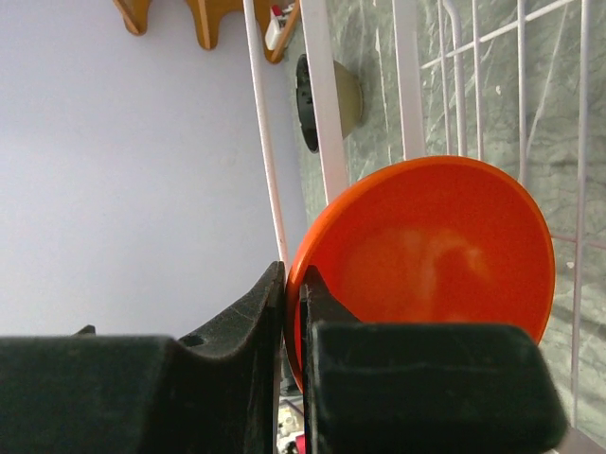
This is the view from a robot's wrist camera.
From this vantage point, how far off is pixel (224, 237)? (Unit: mm) Roughly is fine. Format: JSON -> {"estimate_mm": 889}
From this vantage point, how far off is pixel (486, 285)? (Unit: mm) Roughly is fine. Format: JSON -> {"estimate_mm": 169}
From this vantage point, how far off is pixel (31, 41)? (Unit: mm) Roughly is fine. Format: JSON -> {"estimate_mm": 736}
